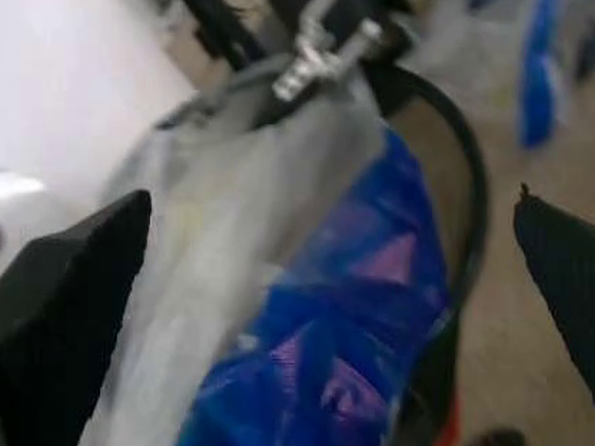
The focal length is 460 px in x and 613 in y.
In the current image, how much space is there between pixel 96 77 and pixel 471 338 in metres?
0.537

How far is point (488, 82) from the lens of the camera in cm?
64.9

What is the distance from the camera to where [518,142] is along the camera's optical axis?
637 mm

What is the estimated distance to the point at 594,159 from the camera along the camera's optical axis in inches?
21.70

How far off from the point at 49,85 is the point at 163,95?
7.02 inches

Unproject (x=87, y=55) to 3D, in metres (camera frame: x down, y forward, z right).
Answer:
(-0.168, 0.614, -0.280)

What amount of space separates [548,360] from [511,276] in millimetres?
95

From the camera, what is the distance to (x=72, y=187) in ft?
1.772

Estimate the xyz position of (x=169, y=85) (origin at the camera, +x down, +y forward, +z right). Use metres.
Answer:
(-0.161, 0.718, -0.199)

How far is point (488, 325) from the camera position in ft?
1.808

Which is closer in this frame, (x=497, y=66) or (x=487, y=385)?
(x=487, y=385)

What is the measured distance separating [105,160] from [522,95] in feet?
1.734

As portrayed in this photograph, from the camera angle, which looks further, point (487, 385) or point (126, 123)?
point (126, 123)

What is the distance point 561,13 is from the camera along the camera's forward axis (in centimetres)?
57.6

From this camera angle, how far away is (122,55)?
66.2 cm

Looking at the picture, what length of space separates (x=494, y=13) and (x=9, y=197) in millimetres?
640

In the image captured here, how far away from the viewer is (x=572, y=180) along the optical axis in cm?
55.8

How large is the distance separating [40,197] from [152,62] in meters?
0.334

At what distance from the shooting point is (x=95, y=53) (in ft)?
2.042

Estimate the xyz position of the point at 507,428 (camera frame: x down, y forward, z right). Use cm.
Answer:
(15.7, 48.4, 21.4)
